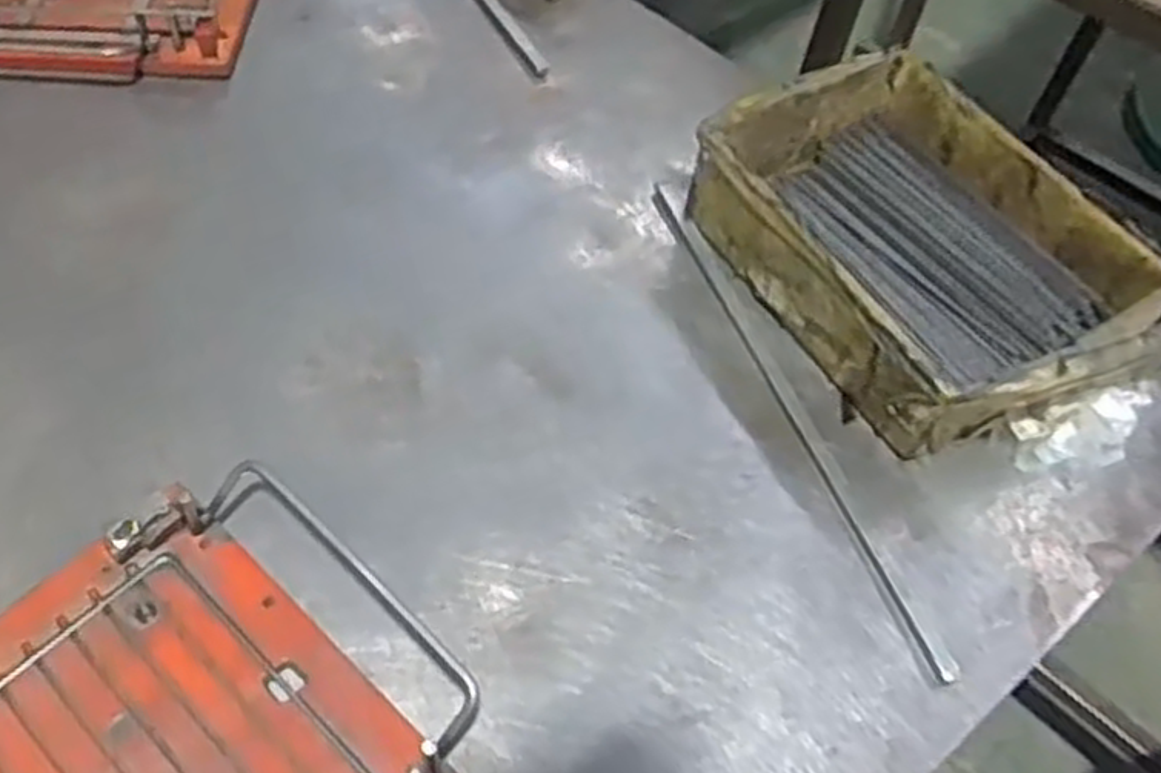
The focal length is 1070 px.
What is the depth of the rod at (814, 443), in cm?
63.5
